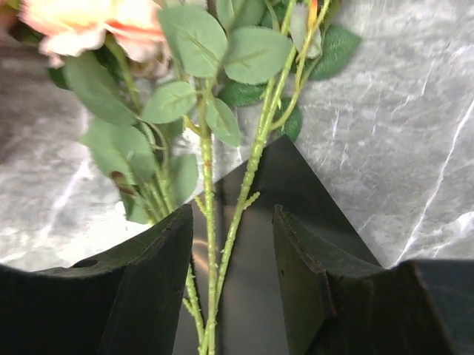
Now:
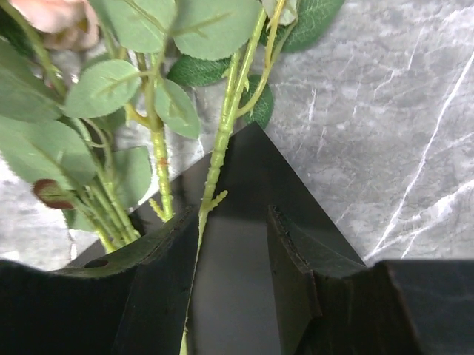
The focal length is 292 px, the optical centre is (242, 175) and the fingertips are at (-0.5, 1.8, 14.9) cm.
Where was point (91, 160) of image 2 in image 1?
[152, 161]
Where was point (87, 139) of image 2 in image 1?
[152, 142]
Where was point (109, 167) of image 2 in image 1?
[166, 168]
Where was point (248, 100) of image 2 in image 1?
[280, 116]
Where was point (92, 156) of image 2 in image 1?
[153, 157]
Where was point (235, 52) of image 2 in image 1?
[271, 78]
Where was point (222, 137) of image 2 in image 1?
[257, 146]
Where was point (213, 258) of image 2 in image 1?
[245, 254]
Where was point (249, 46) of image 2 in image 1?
[282, 74]
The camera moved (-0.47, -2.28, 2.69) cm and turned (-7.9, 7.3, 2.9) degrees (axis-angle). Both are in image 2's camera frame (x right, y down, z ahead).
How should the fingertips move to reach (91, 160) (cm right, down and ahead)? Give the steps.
Same point in image 1: (152, 161)
Lens distortion: small
With the camera's turn undone = (152, 161) rotated by (7.9, -7.3, -2.9) degrees = (106, 124)
Parallax in y = 124 - 160 = -36 px
Pixels from centre = 124 - 175 = -51 px
Depth = (focal length * move down - pixels from centre * move ahead) / parallax = (292 * (-2.28) - (-51) * 2.69) / (-36) = (-665.76 - (-137.19)) / (-36) = -528.57 / (-36) = 14.7 cm
Right of the camera = (x - centre x) * depth / focal length = (91 - 242) * 14.7 / 292 = -7.6 cm
Down from the camera = (y - centre y) * depth / focal length = (160 - 175) * 14.7 / 292 = -0.8 cm
Offset = (right, down, depth) - fingertips = (-7.6, -0.8, 14.7) - (-0.5, 1.8, 14.9) = (-7.1, -2.6, -0.2) cm
Would the fingertips close on that exact spot? no
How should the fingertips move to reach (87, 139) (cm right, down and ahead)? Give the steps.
Same point in image 1: (152, 142)
Lens distortion: small
With the camera's turn undone = (152, 142) rotated by (7.9, -7.3, -2.9) degrees = (104, 103)
Parallax in y = 103 - 139 = -36 px
Pixels from centre = 103 - 175 = -72 px
Depth = (focal length * move down - pixels from centre * move ahead) / parallax = (292 * (-2.28) - (-72) * 2.69) / (-36) = (-665.76 - (-193.68)) / (-36) = -472.08 / (-36) = 13.1 cm
Right of the camera = (x - centre x) * depth / focal length = (87 - 242) * 13.1 / 292 = -7.0 cm
Down from the camera = (y - centre y) * depth / focal length = (139 - 175) * 13.1 / 292 = -1.6 cm
Offset = (right, down, depth) - fingertips = (-7.0, -1.6, 13.1) - (-0.5, 1.8, 14.9) = (-6.5, -3.4, -1.8) cm
Would the fingertips close on that exact spot? no
